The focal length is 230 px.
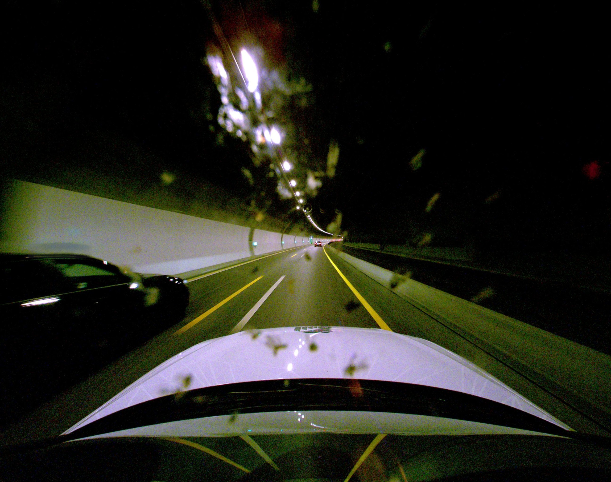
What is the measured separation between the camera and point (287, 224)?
44.2m

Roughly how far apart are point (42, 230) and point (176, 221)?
561 centimetres

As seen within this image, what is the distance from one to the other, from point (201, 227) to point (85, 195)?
735 centimetres

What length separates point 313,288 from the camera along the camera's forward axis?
721 cm

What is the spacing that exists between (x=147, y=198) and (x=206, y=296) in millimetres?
5551

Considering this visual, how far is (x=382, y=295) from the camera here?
6.22 meters

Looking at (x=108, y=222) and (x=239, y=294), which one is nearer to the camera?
(x=239, y=294)

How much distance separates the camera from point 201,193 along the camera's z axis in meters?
12.5

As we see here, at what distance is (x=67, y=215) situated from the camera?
21.1 ft

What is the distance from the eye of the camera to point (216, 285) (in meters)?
7.99

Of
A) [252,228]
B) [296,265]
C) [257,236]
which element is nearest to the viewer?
[296,265]

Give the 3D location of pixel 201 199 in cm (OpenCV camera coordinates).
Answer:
(-611, -222, 1292)

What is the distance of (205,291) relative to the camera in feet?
23.3

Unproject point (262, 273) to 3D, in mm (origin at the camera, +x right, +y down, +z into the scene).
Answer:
(-2211, 1578, 10732)

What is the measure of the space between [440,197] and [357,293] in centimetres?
1335

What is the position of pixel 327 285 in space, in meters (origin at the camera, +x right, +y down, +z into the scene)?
(0.59, 1.53, 7.67)

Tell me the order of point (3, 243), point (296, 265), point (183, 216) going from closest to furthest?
point (3, 243)
point (183, 216)
point (296, 265)

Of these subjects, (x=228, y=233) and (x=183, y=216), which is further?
(x=228, y=233)

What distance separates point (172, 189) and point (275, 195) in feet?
45.5

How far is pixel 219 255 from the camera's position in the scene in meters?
16.5

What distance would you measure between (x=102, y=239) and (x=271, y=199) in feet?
56.6

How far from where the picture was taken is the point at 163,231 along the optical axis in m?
10.6

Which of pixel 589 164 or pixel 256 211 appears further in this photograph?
pixel 256 211
